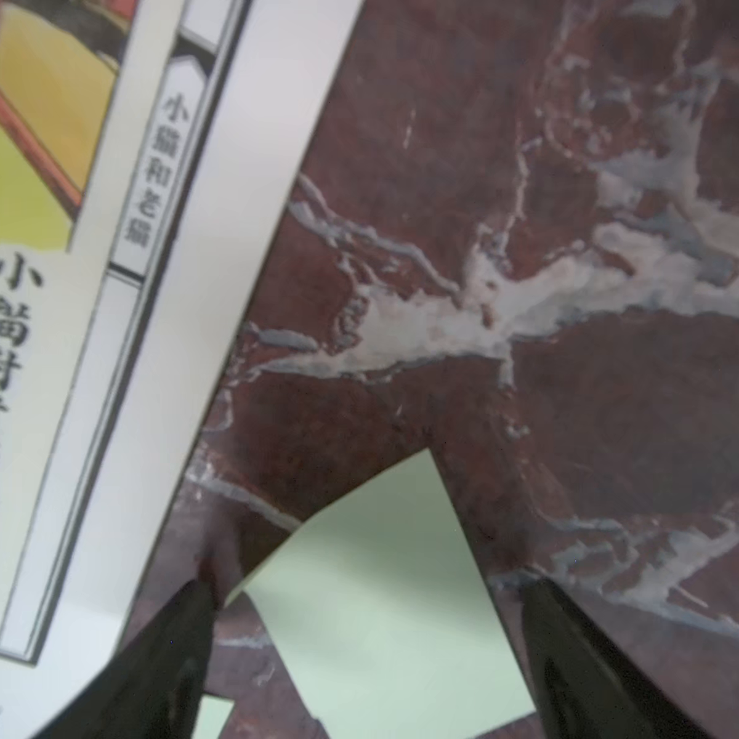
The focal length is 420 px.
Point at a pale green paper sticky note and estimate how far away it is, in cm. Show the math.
Position in the image: (371, 598)
Edge pixels: (284, 663), (481, 580)
Span in pixels = sqrt((481 - 284)**2 + (663 - 580)**2) = 214 px
Actual span ~ 5.2 cm
Distance from the camera = focal length * actual span / span in pixels = 420 * 5.2 / 214 = 10.2 cm
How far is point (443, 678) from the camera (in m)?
0.105
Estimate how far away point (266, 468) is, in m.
0.090
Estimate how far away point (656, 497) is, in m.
0.094
